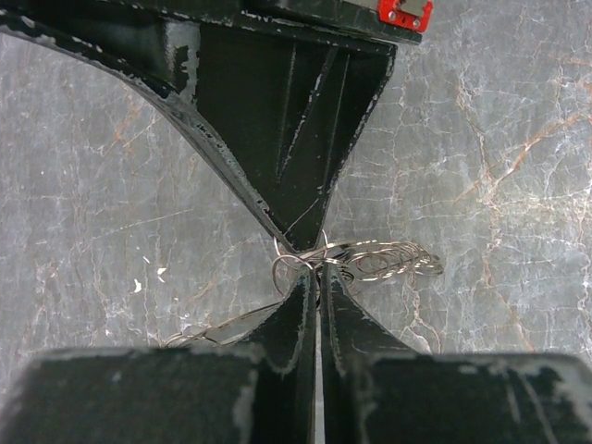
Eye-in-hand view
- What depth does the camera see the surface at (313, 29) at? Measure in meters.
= 0.10
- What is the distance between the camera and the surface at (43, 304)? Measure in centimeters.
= 36
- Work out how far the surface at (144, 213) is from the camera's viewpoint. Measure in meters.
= 0.34
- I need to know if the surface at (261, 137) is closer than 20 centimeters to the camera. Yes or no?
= Yes
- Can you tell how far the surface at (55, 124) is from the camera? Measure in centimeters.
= 39
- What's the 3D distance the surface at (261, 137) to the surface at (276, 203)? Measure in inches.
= 1
